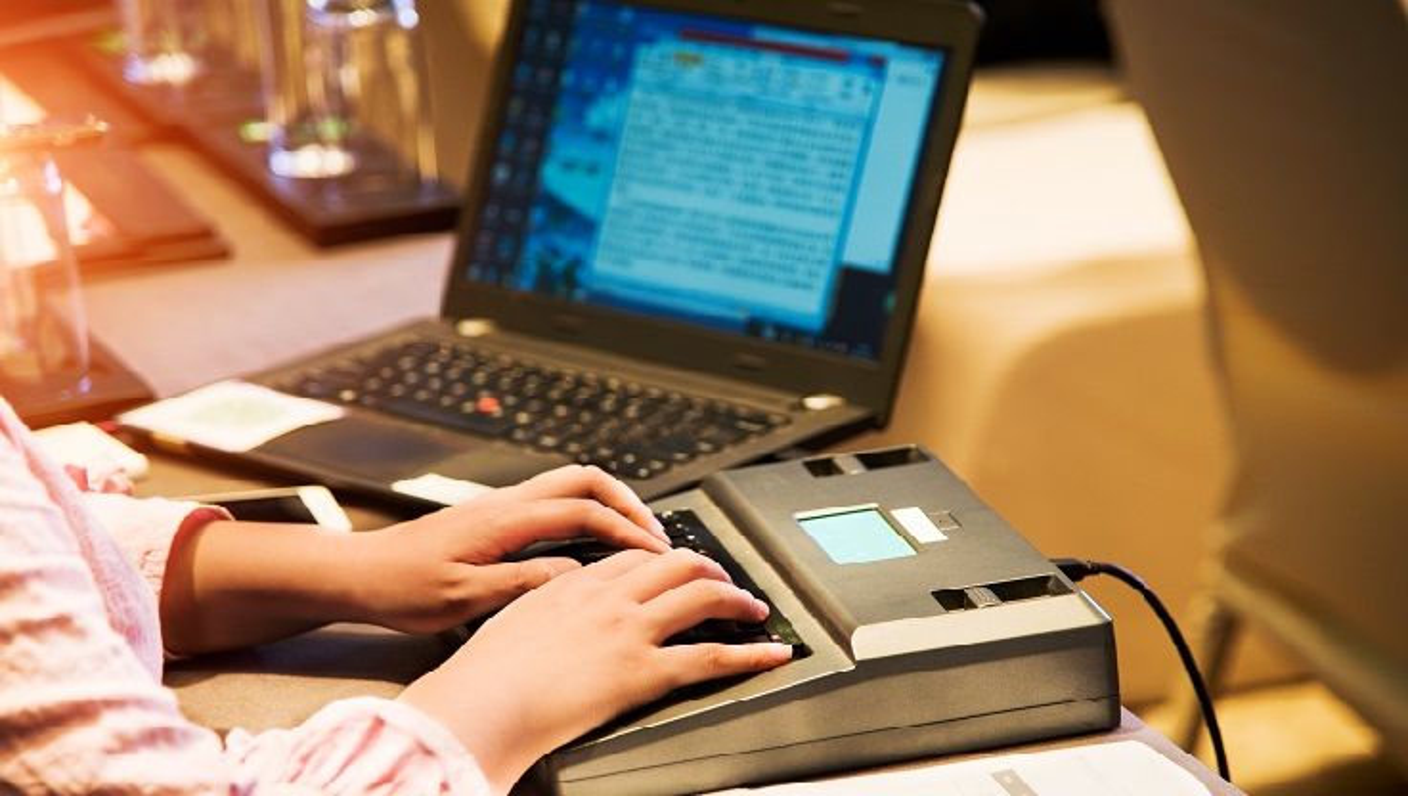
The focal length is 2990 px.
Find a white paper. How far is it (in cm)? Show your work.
Pixel: (230, 416)
Endpoints: (119, 420), (341, 412)
Size in pixels = √((341 − 119)² + (420 − 412)²) = 222 px
Physical size ≈ 10.8 cm
Depth = focal length × physical size ÷ size in pixels = 2990 × 10.8 ÷ 222 = 145.5 cm
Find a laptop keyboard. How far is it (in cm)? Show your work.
Pixel: (536, 406)
Endpoints: (287, 379), (785, 421)
Size in pixels = √((785 − 287)² + (421 − 379)²) = 500 px
Physical size ≈ 24.5 cm
Depth = focal length × physical size ÷ size in pixels = 2990 × 24.5 ÷ 500 = 146.5 cm
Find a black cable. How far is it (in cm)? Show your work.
Pixel: (1173, 634)
Endpoints: (1100, 561), (1231, 779)
Size in pixels = √((1231 − 1100)² + (779 − 561)²) = 254 px
Physical size ≈ 10.6 cm
Depth = focal length × physical size ÷ size in pixels = 2990 × 10.6 ÷ 254 = 124.8 cm
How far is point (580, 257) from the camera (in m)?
1.560
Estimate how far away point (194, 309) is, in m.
1.702
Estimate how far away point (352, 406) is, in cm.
147.9
